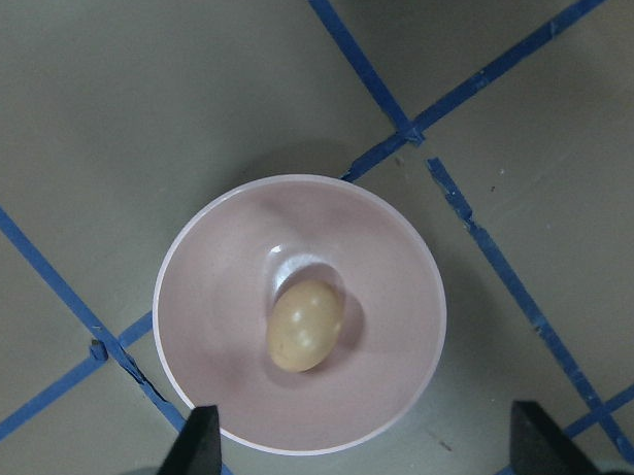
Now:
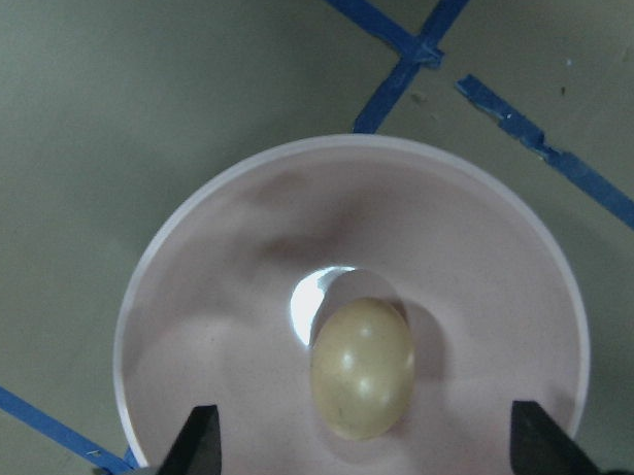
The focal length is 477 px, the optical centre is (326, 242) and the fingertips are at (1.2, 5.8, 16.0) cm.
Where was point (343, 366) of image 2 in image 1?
[293, 319]
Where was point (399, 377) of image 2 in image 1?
[326, 336]
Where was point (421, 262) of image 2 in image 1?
[365, 269]
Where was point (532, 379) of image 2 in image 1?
[408, 362]
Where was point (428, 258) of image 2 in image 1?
[370, 267]
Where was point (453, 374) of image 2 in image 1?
[362, 347]
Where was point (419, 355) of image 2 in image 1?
[344, 329]
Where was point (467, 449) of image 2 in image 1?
[355, 395]
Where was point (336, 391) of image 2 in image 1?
[283, 333]
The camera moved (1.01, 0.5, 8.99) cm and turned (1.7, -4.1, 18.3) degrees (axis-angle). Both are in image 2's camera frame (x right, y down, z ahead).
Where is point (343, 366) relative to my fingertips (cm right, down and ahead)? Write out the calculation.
Same point in image 1: (293, 319)
Lens distortion: small
With the camera's turn undone = (293, 319) rotated by (-1.7, 4.1, -18.3) degrees = (355, 334)
Disparity in y = 334 - 366 = -32 px
Pixels from centre = 334 - 242 = 92 px
Depth = (focal length * move down - pixels from centre * move ahead) / disparity = (477 * 0.5 - 92 * 8.99) / (-32) = (238.5 - 827.08) / (-32) = -588.58 / (-32) = 18.4 cm
Right of the camera = (x - centre x) * depth / focal length = (343 - 326) * 18.4 / 477 = 0.7 cm
Down from the camera = (y - centre y) * depth / focal length = (366 - 242) * 18.4 / 477 = 4.8 cm
From the fingertips = (right, down, depth) - fingertips = (0.7, 4.8, 18.4) - (1.2, 5.8, 16.0) = (-0.5, -1.0, 2.4) cm
Between the fingers? no
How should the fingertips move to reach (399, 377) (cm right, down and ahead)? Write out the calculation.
Same point in image 1: (326, 336)
Lens distortion: small
With the camera's turn undone = (326, 336) rotated by (-1.7, 4.1, -18.3) degrees = (392, 341)
Disparity in y = 341 - 377 = -36 px
Pixels from centre = 341 - 242 = 99 px
Depth = (focal length * move down - pixels from centre * move ahead) / disparity = (477 * 0.5 - 99 * 8.99) / (-36) = (238.5 - 890.01) / (-36) = -651.51 / (-36) = 18.1 cm
Right of the camera = (x - centre x) * depth / focal length = (399 - 326) * 18.1 / 477 = 2.8 cm
Down from the camera = (y - centre y) * depth / focal length = (377 - 242) * 18.1 / 477 = 5.1 cm
From the fingertips = (right, down, depth) - fingertips = (2.8, 5.1, 18.1) - (1.2, 5.8, 16.0) = (1.6, -0.7, 2.1) cm
Between the fingers? no
